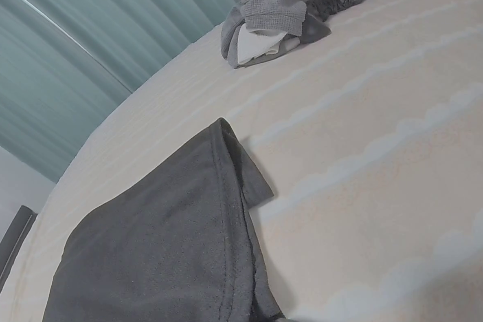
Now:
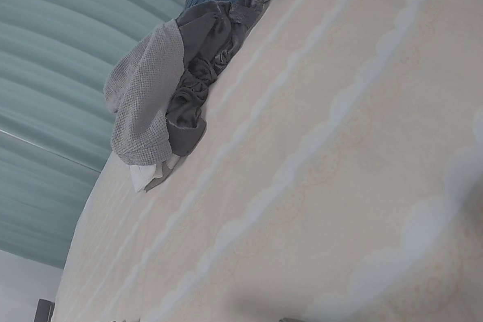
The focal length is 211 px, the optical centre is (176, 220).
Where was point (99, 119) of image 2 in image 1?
[151, 40]
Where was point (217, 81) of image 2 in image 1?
[339, 13]
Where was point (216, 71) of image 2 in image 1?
[337, 8]
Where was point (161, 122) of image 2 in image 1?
[303, 7]
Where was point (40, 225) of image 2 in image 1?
[48, 130]
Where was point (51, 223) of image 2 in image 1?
[61, 131]
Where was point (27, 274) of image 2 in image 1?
[18, 177]
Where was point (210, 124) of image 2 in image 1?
[336, 30]
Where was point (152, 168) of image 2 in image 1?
[276, 38]
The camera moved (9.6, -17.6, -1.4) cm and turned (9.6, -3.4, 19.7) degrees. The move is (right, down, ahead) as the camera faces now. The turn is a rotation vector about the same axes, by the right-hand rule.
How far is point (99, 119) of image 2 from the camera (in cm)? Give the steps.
Match in image 1: (151, 40)
Lens distortion: too large to triangulate
Depth by eye ≈ 138.7 cm
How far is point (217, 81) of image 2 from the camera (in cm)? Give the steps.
Match in image 1: (339, 13)
Lens distortion: too large to triangulate
Depth by eye ≈ 25.9 cm
